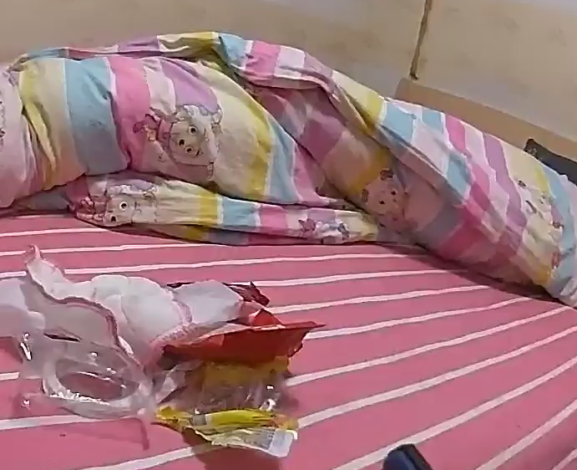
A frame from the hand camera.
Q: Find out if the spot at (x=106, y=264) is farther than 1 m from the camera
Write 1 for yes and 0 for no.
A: 0
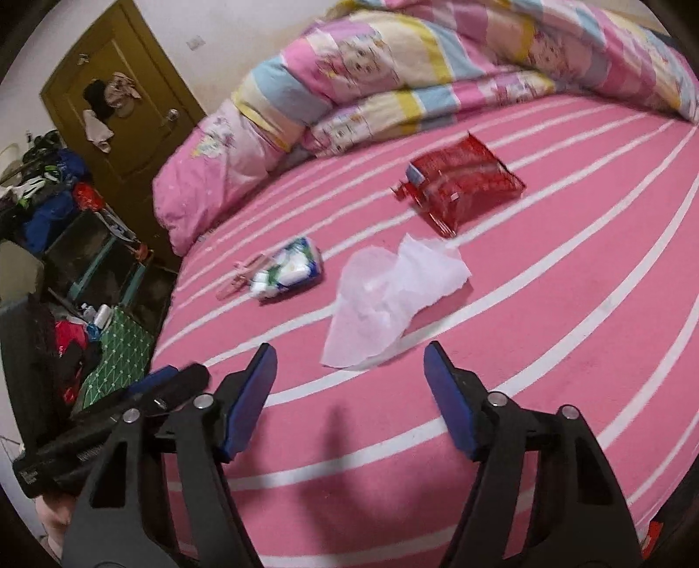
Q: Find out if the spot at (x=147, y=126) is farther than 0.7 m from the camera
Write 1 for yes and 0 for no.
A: 1
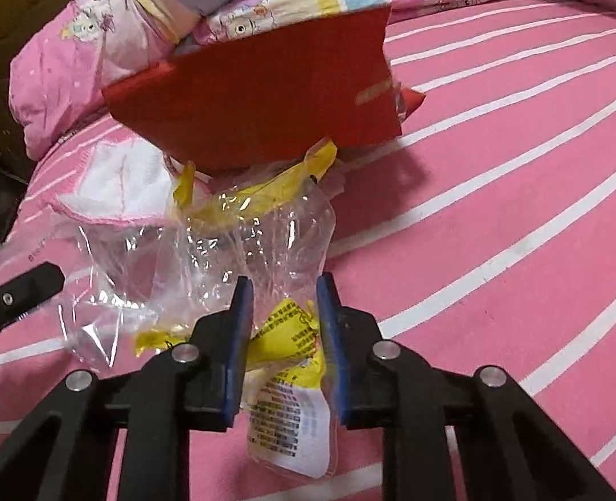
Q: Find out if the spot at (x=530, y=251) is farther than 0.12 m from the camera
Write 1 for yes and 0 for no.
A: 1
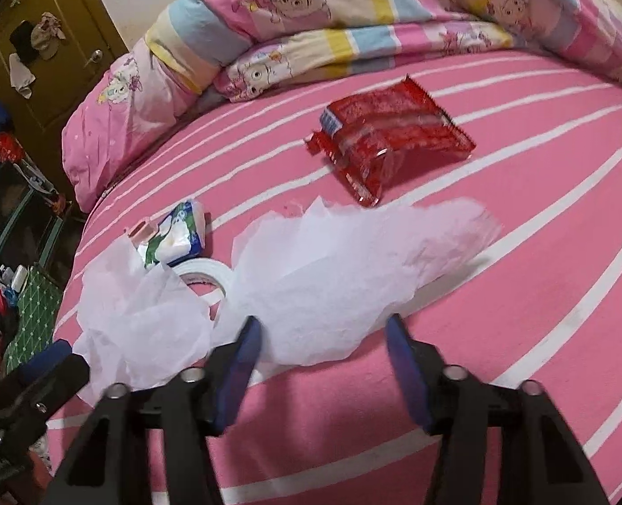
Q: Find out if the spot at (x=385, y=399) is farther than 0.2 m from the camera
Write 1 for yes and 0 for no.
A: 0
